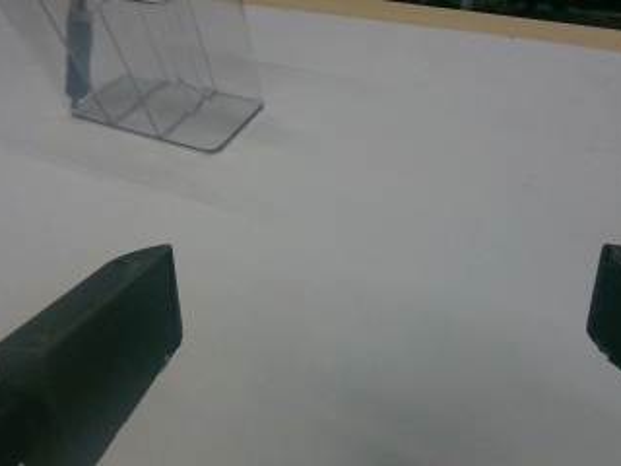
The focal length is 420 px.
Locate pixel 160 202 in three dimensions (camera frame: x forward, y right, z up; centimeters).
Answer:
(23.3, -8.0, 1.6)

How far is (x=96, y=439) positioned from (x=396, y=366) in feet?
0.377

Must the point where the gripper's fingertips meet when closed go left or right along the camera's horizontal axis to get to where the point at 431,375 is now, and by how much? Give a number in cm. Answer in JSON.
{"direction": "right", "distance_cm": 2.8}

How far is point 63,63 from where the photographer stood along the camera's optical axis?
0.254 metres

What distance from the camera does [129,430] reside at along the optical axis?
0.510 ft

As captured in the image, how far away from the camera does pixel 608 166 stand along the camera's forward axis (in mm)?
215

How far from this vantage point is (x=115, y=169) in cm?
25.6

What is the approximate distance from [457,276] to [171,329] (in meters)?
0.132

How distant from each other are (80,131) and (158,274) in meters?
0.249

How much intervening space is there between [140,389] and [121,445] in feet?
0.313

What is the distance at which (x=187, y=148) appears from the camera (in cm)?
26.3

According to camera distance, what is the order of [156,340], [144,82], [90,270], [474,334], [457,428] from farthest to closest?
[144,82] > [90,270] > [474,334] > [457,428] > [156,340]

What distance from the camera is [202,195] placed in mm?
234

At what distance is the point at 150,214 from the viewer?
22.7 cm

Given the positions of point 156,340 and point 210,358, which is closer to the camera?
point 156,340

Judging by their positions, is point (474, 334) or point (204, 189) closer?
point (474, 334)

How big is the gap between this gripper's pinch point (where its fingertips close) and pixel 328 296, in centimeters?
7.4

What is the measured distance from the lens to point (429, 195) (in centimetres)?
21.6

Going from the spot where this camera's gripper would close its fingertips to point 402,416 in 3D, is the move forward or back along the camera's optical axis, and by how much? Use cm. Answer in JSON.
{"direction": "forward", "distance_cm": 3.5}

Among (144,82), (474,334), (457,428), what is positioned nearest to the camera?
(457,428)

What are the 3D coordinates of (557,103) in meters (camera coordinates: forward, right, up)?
(0.254, 0.156, 0.082)

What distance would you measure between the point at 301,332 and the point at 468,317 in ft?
0.225

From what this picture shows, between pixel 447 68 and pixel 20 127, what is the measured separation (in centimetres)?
29.5

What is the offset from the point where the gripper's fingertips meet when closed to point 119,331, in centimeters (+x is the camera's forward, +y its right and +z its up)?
(-4.0, -4.9, -0.8)

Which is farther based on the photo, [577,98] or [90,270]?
[577,98]

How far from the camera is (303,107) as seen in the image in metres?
0.279

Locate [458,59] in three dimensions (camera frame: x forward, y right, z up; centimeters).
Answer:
(29.9, 10.9, 12.7)
